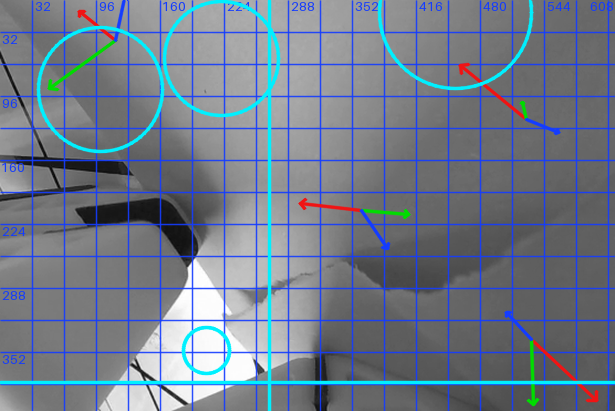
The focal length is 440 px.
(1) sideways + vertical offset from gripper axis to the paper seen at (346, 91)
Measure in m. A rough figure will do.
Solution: Right 0.00 metres, up 0.06 metres
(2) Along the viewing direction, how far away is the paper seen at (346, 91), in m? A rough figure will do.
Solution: 0.06 metres
